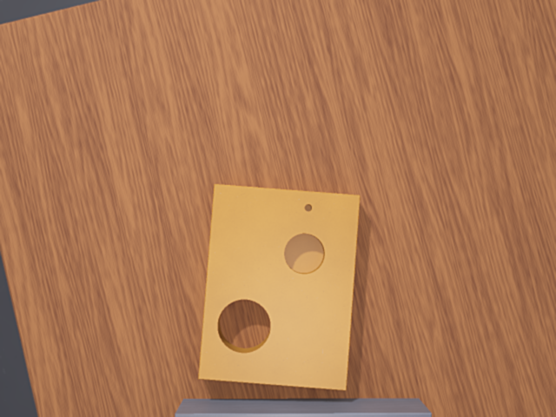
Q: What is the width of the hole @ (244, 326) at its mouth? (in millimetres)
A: 36 mm
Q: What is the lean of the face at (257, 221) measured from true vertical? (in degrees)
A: 90 deg
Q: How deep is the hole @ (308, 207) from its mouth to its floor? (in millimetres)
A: 8 mm
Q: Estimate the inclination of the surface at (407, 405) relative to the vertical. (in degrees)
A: 0 deg
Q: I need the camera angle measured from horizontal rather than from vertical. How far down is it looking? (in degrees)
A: 87 deg
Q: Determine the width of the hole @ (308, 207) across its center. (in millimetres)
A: 5 mm
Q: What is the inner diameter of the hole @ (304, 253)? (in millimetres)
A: 27 mm
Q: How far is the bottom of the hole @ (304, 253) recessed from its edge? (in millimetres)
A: 12 mm
